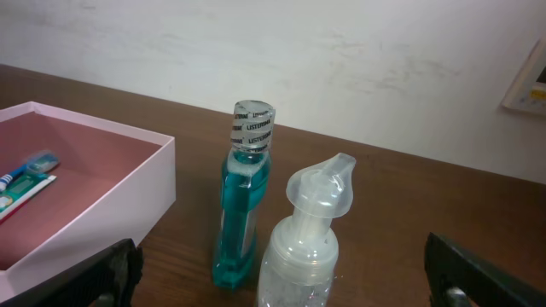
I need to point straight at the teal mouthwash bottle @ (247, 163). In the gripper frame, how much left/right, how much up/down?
left 18 millimetres; down 23 millimetres
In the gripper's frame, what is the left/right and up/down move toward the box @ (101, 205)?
left 132 millimetres; down 55 millimetres
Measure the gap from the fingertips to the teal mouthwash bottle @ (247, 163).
119 millimetres
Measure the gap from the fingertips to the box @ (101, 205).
177 millimetres
